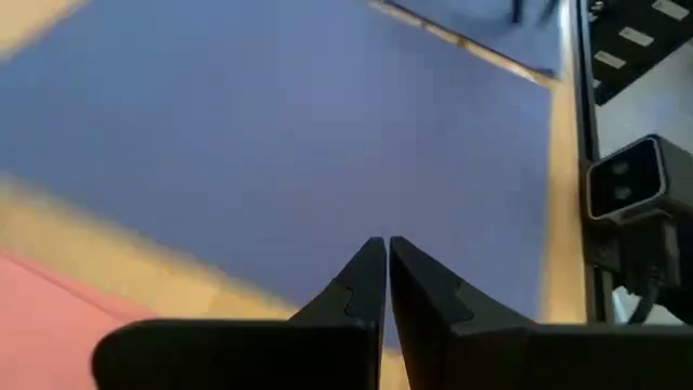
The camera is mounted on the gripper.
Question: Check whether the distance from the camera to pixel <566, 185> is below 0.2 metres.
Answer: no

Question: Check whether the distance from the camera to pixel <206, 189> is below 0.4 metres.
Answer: yes

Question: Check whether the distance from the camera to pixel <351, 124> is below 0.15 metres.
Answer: no

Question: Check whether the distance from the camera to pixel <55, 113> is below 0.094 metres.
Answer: no

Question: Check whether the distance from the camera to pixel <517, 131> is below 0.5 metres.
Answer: yes

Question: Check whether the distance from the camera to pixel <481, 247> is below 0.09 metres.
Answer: no

